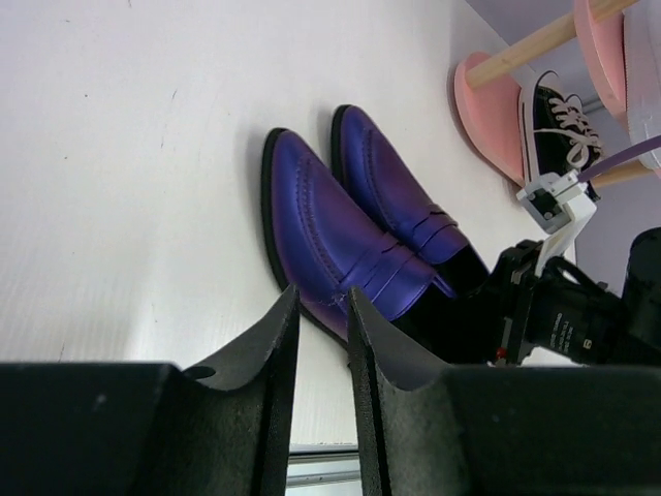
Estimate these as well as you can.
Q: Tell me the distance between the camera and the surface at <298, 207>. No need to be exact. Reply in plain English.
A: The camera sees the surface at <298, 207> at a depth of 34 cm.
Q: Is it the surface at <12, 193> or the surface at <274, 350> that's farther from the camera? Reply in plain English.
A: Looking at the surface at <12, 193> and the surface at <274, 350>, the one further back is the surface at <12, 193>.
Q: Now find how far the surface at <274, 350> is from the surface at <203, 97>. No need to be exact. Reply in plain English.
A: The 3D distance between the surface at <203, 97> and the surface at <274, 350> comes to 32 cm.
Q: depth of the surface at <315, 461>
No need to be exact. Reply in plain English.
A: The picture puts the surface at <315, 461> at a depth of 36 cm.
Q: What's the distance to the surface at <394, 448> from the camera position? No need to be exact. Reply in plain English.
A: The surface at <394, 448> is at a depth of 6 cm.
Q: Looking at this photo, what's the depth of the surface at <118, 337>? No need to be exact. Reply in plain English.
A: The camera's distance to the surface at <118, 337> comes out to 28 cm.
Q: What is the true 3D distance from the surface at <315, 461> to the surface at <118, 337>? No need to be exact. Reply in plain English.
A: Going straight from the surface at <315, 461> to the surface at <118, 337> covers 20 cm.
Q: depth of the surface at <203, 97>
No need to be exact. Reply in plain English.
A: The camera sees the surface at <203, 97> at a depth of 35 cm.
